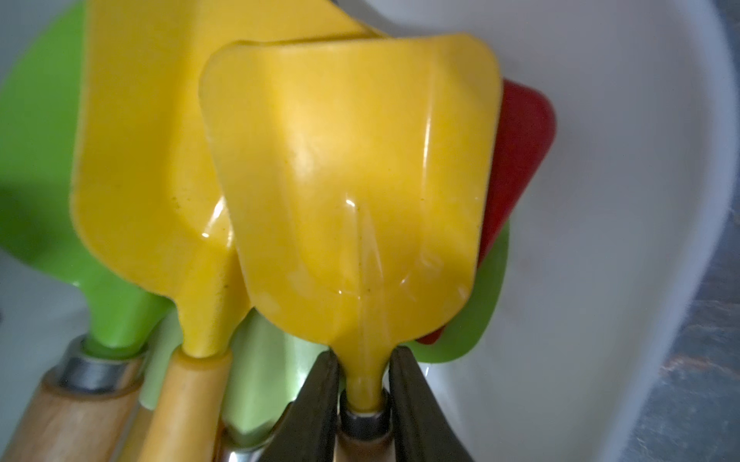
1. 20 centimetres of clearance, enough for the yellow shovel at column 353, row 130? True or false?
true
